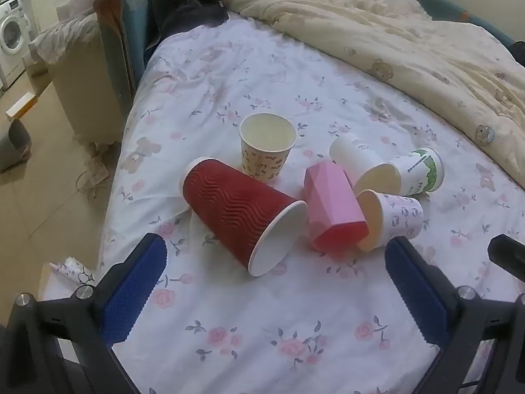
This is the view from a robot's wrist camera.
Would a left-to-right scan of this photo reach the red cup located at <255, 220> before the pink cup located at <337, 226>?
yes
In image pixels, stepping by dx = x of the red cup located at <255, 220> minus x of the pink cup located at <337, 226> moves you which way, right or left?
left
